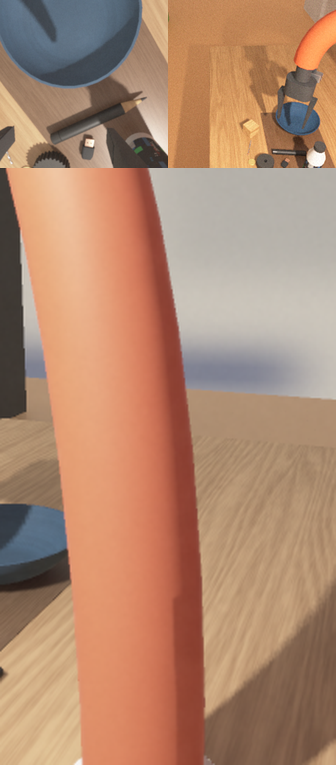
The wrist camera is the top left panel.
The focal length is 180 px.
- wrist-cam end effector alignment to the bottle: right 10.0 cm, then down 4.7 cm
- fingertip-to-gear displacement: left 2.4 cm, then down 8.9 cm, then forward 8.8 cm
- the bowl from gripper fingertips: 13.8 cm
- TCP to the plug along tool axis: 9.8 cm
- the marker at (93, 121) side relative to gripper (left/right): right
